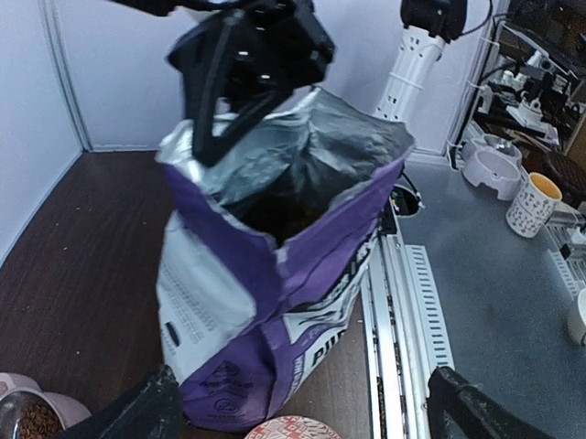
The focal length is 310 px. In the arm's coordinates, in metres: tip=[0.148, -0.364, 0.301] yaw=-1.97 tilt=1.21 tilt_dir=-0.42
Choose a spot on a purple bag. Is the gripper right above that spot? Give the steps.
Purple bag: at (253, 311)
Spot straight below the gripper: below the picture
Gap right in the picture: about -0.024 m
Gap up in the picture: about 0.043 m
Picture right, in the arm's axes = (cos(yaw), sin(yaw)) = (cos(-1.97), sin(-1.97)) = (-0.389, -0.921)
Picture up, in the arm's axes = (-sin(yaw), cos(yaw)) = (0.921, -0.389)
Move = gap right * picture right + gap up * picture up = -0.024 * (-0.389, -0.921) + 0.043 * (0.921, -0.389) = (0.049, 0.005) m
Goal = tip + move = (0.148, -0.364) + (0.049, 0.005) = (0.197, -0.359) m
Distance to move = sqrt(0.049^2 + 0.005^2) = 0.049 m
Lined up (within 0.02 m)? 0.049 >= 0.02, so no
